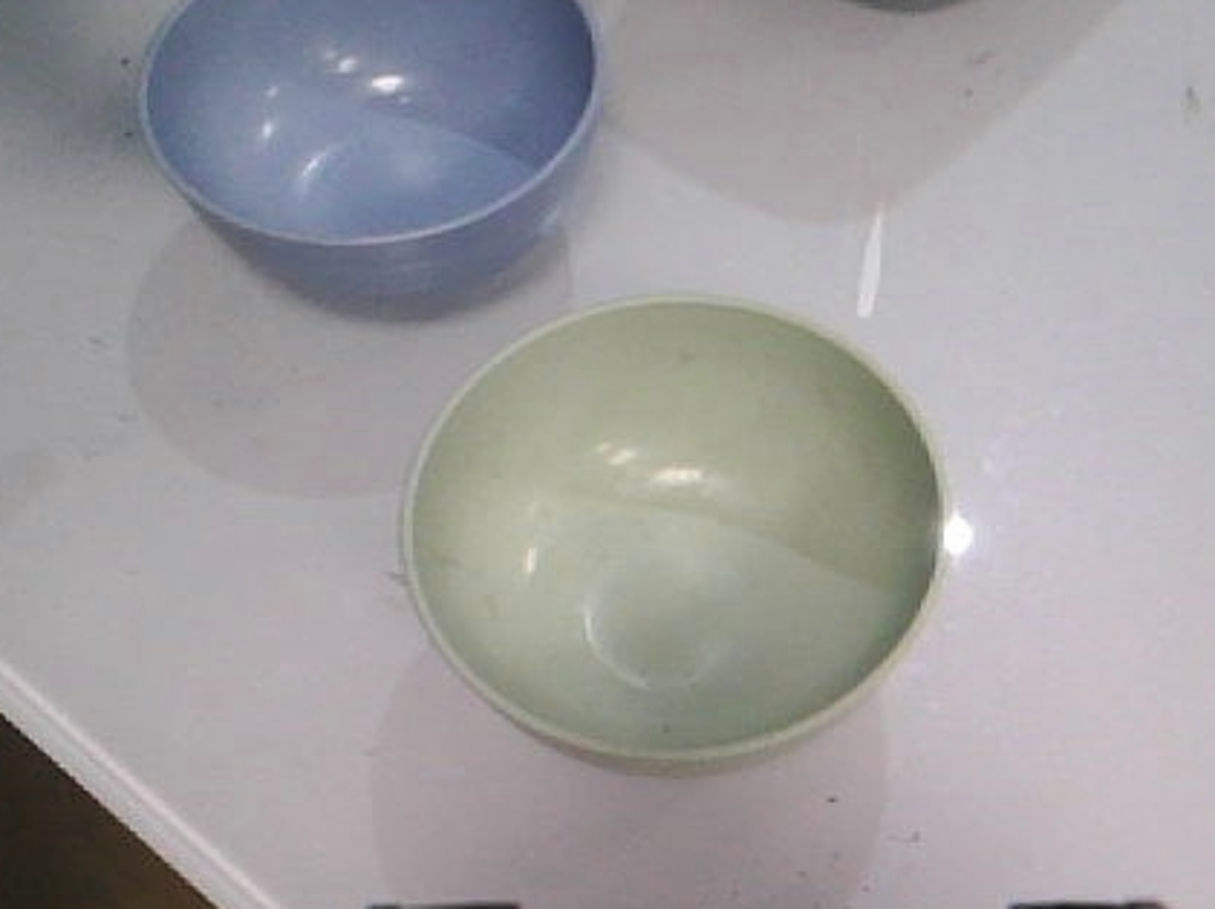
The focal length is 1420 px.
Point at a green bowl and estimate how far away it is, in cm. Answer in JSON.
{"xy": [673, 512], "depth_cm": 39.2}
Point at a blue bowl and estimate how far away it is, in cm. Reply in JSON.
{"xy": [379, 128], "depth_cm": 48.0}
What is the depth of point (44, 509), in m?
0.412
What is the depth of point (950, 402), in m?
0.435
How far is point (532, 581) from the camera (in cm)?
37.6
